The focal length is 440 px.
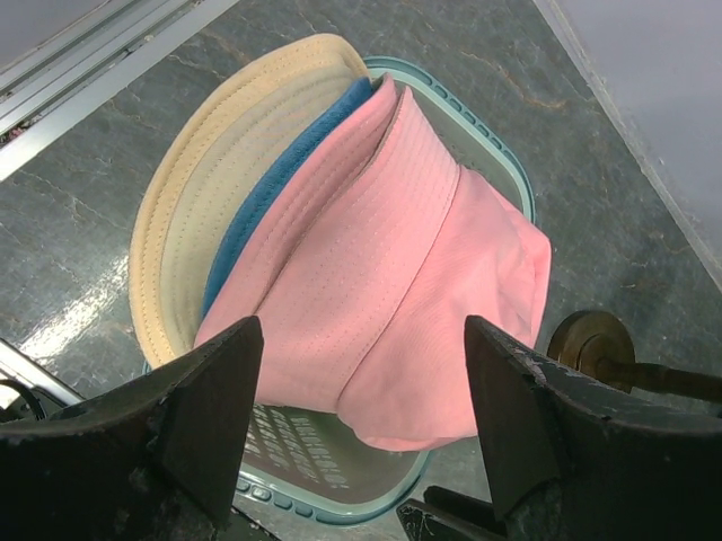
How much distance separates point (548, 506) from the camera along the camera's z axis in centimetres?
8.0

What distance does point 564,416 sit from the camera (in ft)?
0.242

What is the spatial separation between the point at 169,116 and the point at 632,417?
43.5 centimetres

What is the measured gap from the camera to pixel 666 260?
0.693 meters

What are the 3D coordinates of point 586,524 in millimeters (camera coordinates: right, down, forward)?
(35, 41, 70)

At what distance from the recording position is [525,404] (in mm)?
91

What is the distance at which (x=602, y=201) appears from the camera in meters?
0.638

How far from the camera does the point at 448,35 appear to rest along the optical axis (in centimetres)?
53.3

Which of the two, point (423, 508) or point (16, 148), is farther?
point (16, 148)

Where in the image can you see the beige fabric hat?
[192,203]

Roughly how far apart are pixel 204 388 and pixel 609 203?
2.246 feet

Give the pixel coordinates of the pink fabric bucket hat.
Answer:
[384, 293]

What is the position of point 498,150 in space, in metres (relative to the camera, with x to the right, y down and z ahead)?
(0.096, -0.088, 0.324)

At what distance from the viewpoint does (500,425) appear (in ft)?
0.352

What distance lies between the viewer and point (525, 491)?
0.301 ft

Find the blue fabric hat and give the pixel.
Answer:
(271, 192)

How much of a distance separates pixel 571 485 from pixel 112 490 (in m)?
0.070

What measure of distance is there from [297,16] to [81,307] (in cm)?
35.2

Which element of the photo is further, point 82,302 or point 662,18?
point 662,18

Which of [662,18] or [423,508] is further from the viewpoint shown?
[662,18]
